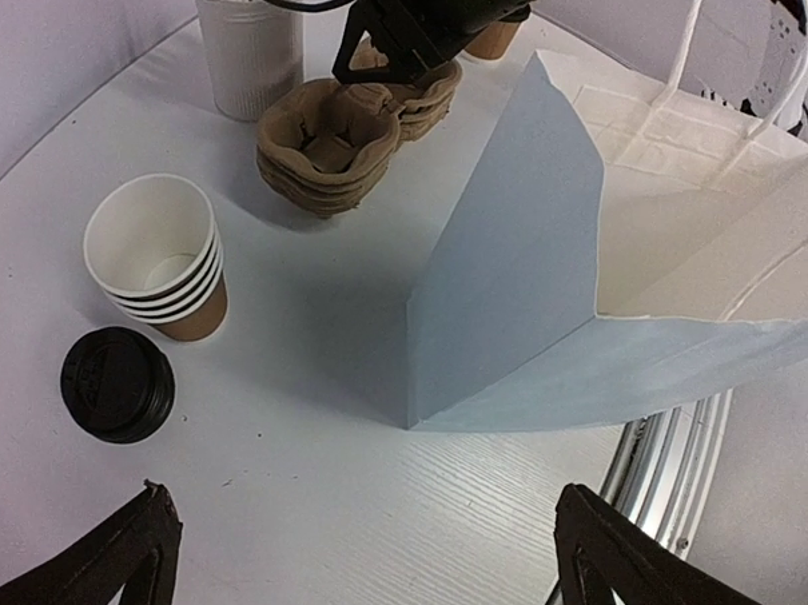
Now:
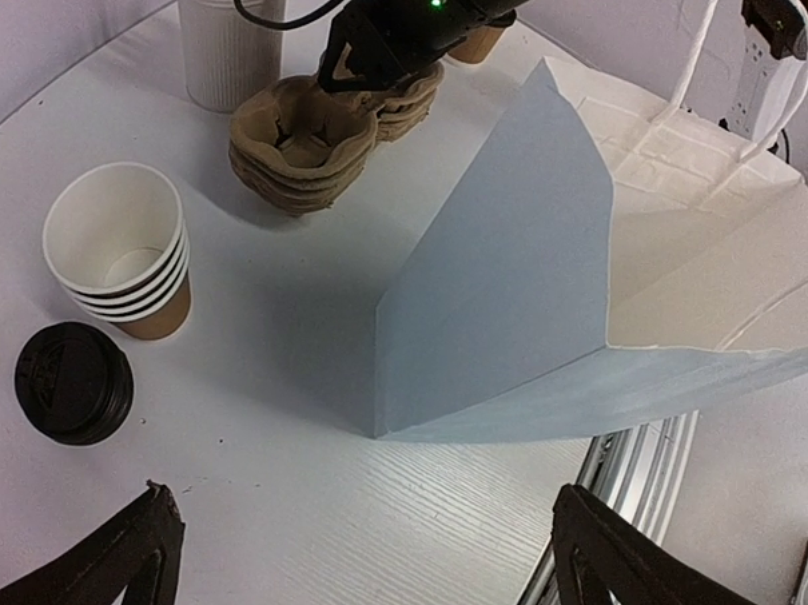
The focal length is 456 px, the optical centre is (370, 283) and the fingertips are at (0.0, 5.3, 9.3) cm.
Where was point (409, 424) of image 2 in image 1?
[436, 410]
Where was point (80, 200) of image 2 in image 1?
[117, 212]
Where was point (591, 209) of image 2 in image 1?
[584, 191]
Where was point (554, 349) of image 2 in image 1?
[554, 324]
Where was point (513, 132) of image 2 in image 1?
[514, 125]
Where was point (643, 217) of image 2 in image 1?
[653, 199]
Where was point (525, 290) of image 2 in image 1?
[530, 273]
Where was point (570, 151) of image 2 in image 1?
[565, 138]
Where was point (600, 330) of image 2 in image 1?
[590, 302]
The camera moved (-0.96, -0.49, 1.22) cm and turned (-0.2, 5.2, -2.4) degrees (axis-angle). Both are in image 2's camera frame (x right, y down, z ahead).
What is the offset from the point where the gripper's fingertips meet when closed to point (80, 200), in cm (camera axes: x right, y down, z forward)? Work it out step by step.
Same point in image 1: (117, 212)
Lens distortion: too large to triangulate
Depth ≈ 24.3 cm
Right of the camera ≈ -18.2 cm
Down from the camera ≈ -5.2 cm
Offset = (right, down, depth) - fingertips = (-18.2, -5.2, 24.3) - (0.0, 5.3, 9.3) = (-18.2, -10.5, 15.0) cm
Is that point where the fingertips would close? no
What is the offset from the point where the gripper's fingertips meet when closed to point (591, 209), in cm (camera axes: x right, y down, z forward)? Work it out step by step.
Same point in image 1: (584, 191)
Lens distortion: large, but it has little effect on this depth
Corrected for the turn = (584, 191) rotated by (0.2, -5.2, 2.4) degrees = (539, 201)
Shift in x = 539 - 591 = -52 px
Pixels from centre = 539 - 370 = 169 px
Depth = (focal length · move right - pixels from centre · move ahead) / shift = (456 · (-0.96) - 169 · 1.22) / (-52) = (-437.76 - 206.18) / (-52) = -643.94 / (-52) = 12.4 cm
Right of the camera ≈ 6.6 cm
Down from the camera ≈ -2.2 cm
Offset = (right, down, depth) - fingertips = (6.6, -2.2, 12.4) - (0.0, 5.3, 9.3) = (6.6, -7.5, 3.1) cm
Is that point where the fingertips would close? no
